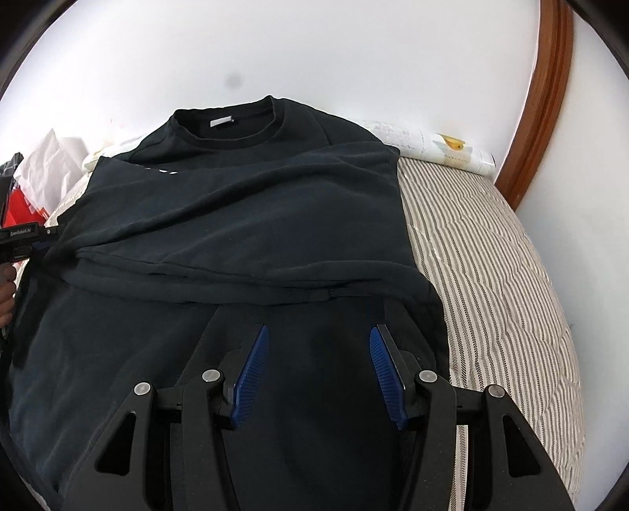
How far is the black T-shirt at [244, 220] from me, looking through this camera? -> ~20.5 cm
Which of the spot at pixel [217, 402] or the spot at pixel [462, 140] is the shorter distance from the camera? -> the spot at pixel [217, 402]
Seen from the camera, which is farther off, the spot at pixel [402, 110] or the bed at [491, 275]? -> the spot at pixel [402, 110]
Where along the depth axis is the spot at pixel [391, 252], counting from the camera? -> ~18.8 cm
The bed at [491, 275] is how far from the spot at pixel [368, 449]? -> ~21.6 cm
